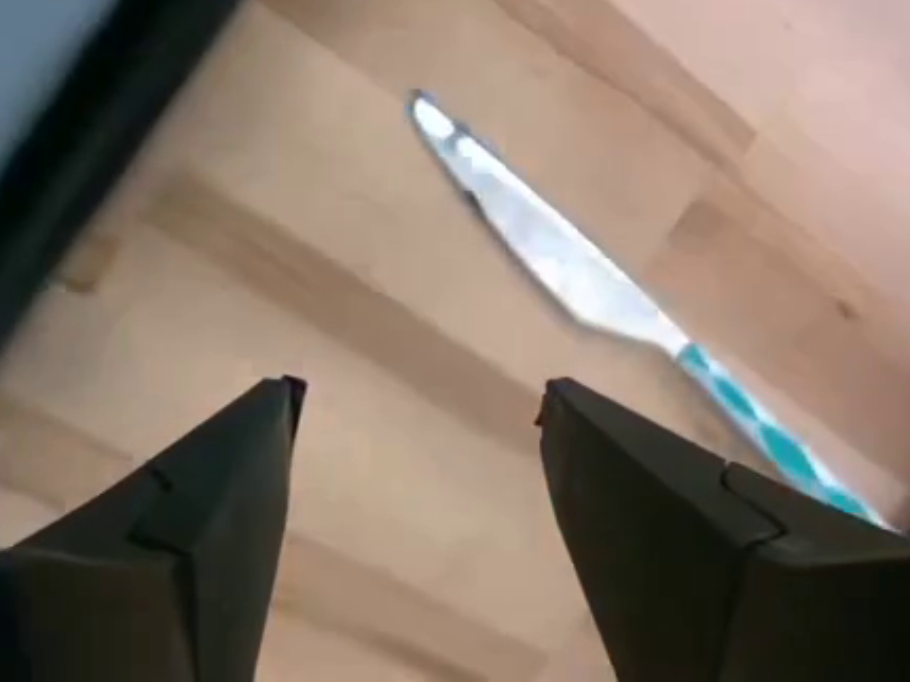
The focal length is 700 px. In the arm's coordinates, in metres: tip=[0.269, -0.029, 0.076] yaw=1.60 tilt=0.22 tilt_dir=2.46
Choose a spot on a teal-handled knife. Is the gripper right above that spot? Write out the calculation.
Teal-handled knife: pixel (583, 280)
Where the gripper would land: (359, 305)
Error right in the picture ≈ 0.067 m
Error up in the picture ≈ 0.006 m
Picture right, in the arm's axes = (cos(yaw), sin(yaw)) = (cos(1.60), sin(1.60)) = (-0.029, 1.000)
Picture up, in the arm's axes = (-sin(yaw), cos(yaw)) = (-1.000, -0.029)
Move = error right · picture right + error up · picture up = 0.067 · (-0.029, 1.000) + 0.006 · (-1.000, -0.029) = (-0.008, 0.067) m
Goal = tip + move = (0.269, -0.029) + (-0.008, 0.067) = (0.261, 0.038) m
Length of the move = √((-0.008)² + 0.067²) = 0.067 m
Lined up (within 0.02 m)? 0.067 ≥ 0.02, so no
